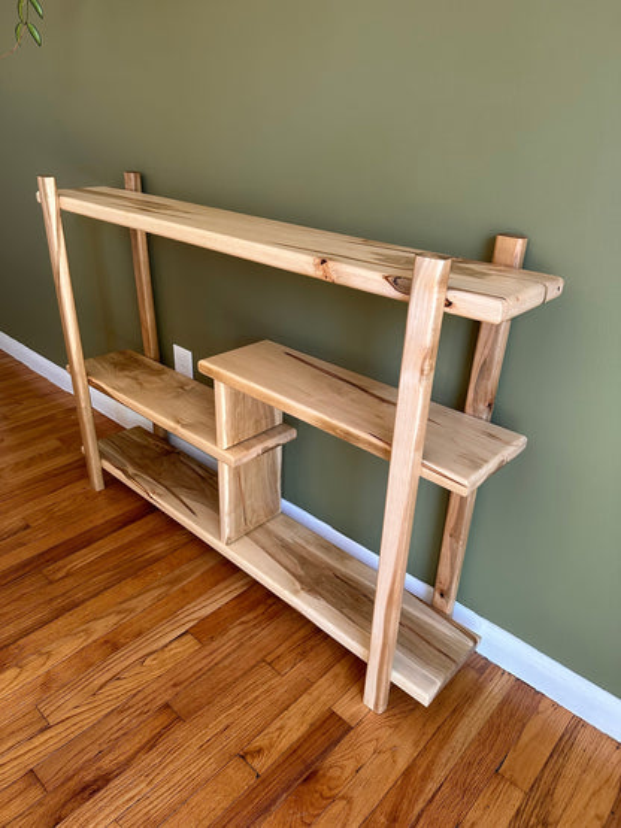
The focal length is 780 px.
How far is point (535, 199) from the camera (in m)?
1.45
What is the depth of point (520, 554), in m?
1.70
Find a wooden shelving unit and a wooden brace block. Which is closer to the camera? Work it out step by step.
Wooden shelving unit: at (317, 402), depth: about 160.9 cm
Wooden brace block: at (251, 476), depth: about 195.2 cm
Compare the depths: 160.9 < 195.2
Closer to the camera: wooden shelving unit
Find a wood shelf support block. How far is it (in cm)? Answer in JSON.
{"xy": [405, 470], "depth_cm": 142.2}
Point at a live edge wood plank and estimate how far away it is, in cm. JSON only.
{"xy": [315, 254], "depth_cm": 143.1}
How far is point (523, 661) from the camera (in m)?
1.76
